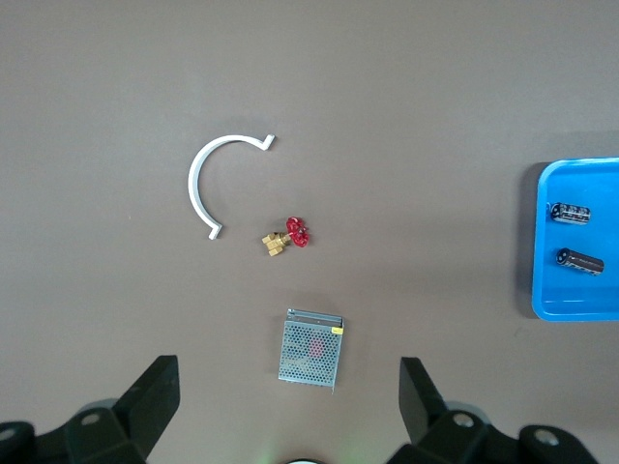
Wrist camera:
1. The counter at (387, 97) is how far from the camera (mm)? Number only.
601
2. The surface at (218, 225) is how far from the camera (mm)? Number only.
628
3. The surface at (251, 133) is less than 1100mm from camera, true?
yes
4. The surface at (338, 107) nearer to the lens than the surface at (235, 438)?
yes
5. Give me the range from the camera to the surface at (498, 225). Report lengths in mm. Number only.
625
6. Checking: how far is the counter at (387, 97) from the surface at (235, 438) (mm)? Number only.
675
